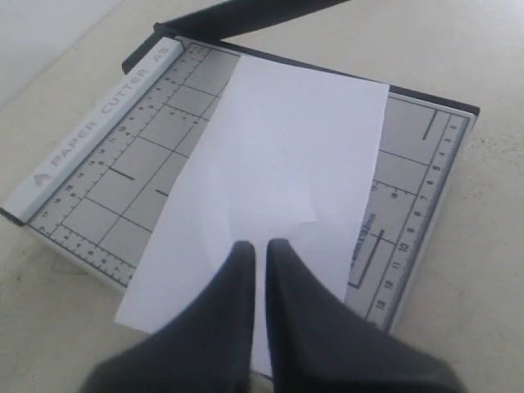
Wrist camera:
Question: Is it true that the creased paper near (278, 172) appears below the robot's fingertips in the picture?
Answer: Nope

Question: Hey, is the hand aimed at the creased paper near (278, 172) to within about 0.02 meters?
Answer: Yep

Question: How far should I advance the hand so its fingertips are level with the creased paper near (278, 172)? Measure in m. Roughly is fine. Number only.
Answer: 0.10

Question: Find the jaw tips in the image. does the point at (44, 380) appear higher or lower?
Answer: Lower

